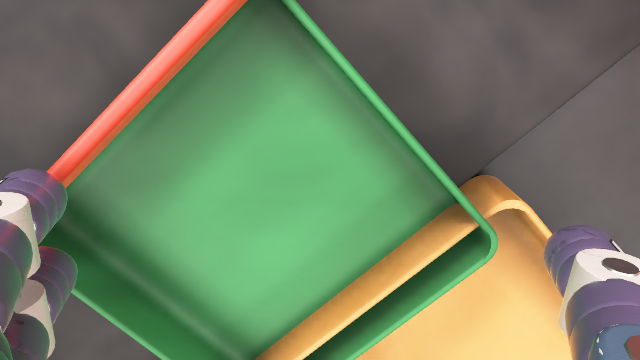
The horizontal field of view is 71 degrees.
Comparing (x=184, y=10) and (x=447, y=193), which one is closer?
(x=184, y=10)

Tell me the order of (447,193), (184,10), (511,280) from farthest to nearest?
(511,280)
(447,193)
(184,10)

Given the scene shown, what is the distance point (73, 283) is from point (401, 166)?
0.388 feet

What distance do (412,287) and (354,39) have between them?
0.100m

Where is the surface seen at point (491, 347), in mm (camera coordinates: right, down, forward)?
(85, 83, 222)

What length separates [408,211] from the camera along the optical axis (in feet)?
0.604

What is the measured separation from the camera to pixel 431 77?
171 millimetres

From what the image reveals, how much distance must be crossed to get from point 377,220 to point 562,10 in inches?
4.09

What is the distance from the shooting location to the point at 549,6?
0.163 meters

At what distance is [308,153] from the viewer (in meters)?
0.174

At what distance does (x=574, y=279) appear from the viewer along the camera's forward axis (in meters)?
0.106

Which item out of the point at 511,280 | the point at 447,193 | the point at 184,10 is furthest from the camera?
the point at 511,280

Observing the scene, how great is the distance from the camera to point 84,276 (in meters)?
0.172

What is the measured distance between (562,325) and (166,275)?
149mm

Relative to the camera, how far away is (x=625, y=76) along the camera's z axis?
0.588 ft

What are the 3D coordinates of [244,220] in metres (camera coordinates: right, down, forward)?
(-0.031, 0.016, 0.183)

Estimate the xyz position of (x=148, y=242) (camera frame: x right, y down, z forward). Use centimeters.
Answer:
(-7.1, 2.6, 18.5)

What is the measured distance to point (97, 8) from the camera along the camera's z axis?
159mm

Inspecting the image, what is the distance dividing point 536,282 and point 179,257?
162mm

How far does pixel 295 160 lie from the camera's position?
0.573 ft

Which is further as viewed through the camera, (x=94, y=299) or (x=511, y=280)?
(x=511, y=280)

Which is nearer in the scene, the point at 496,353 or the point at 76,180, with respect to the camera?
the point at 76,180

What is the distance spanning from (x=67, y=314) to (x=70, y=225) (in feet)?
0.166
